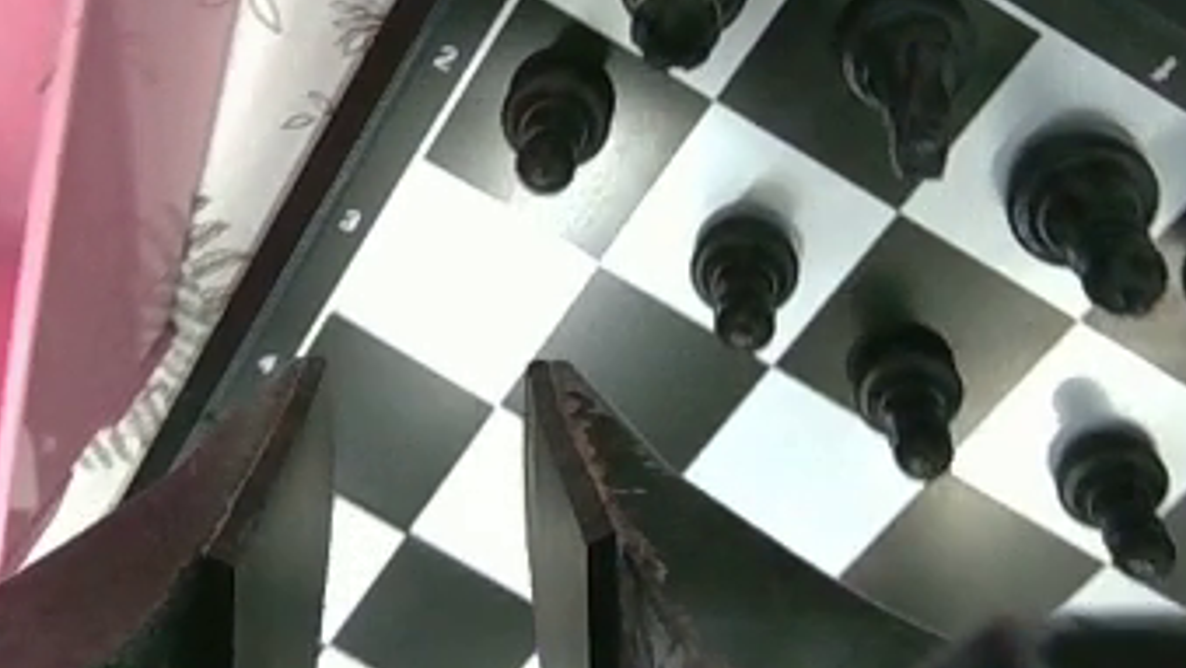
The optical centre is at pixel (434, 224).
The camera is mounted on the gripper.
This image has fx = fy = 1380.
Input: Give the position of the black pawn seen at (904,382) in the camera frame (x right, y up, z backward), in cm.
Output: [6.9, -2.3, -20.2]
